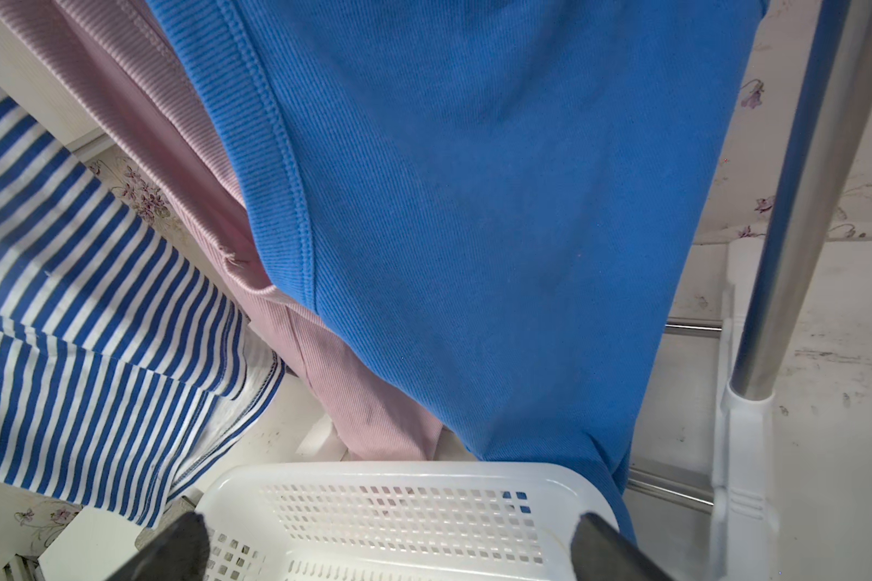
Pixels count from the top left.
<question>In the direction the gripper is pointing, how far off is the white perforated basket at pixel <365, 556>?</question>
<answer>Roughly 16.0 cm ahead of the tips.</answer>
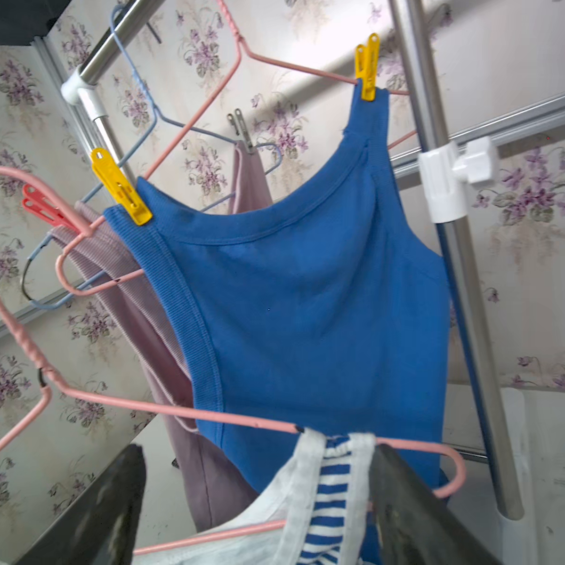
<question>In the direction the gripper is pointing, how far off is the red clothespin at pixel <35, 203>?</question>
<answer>Roughly 19.6 cm ahead of the tips.</answer>
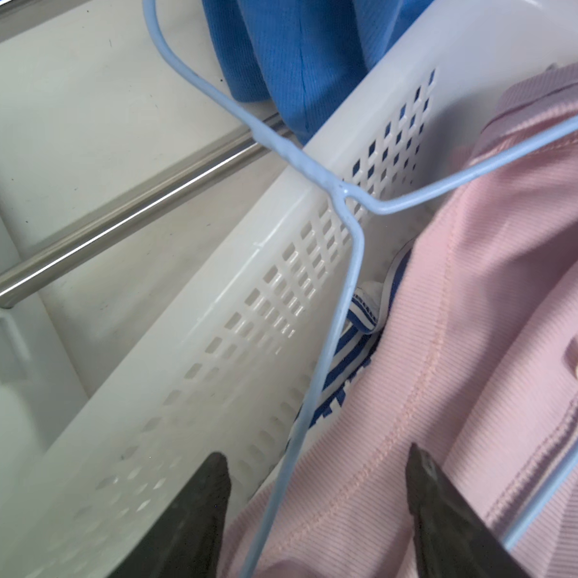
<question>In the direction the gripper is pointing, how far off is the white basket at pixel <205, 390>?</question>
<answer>Roughly 3.3 cm ahead of the tips.</answer>
